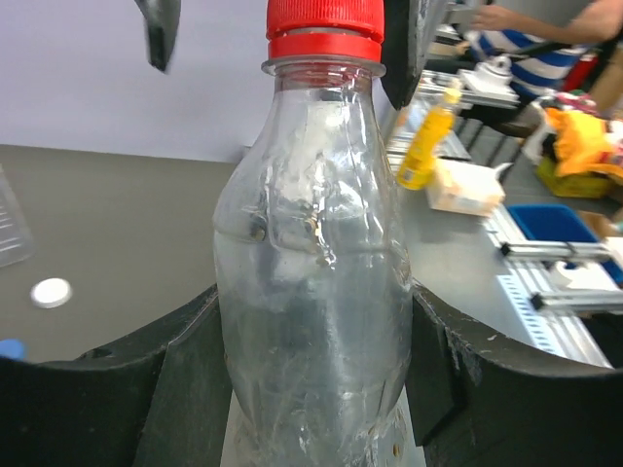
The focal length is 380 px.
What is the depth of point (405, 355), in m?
0.11
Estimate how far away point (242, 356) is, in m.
0.10
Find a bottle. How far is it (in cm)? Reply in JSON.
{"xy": [314, 281], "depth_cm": 9.1}
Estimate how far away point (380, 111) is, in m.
0.80
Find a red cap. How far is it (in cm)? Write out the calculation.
Location: (360, 17)
Opposite edges: (267, 30), (384, 30)
Apparent size = 384 - 267 = 117 px
Actual size ≈ 2.9 cm
Depth = focal length · actual size / apparent size = 380 · 2.9 / 117 = 9.4 cm
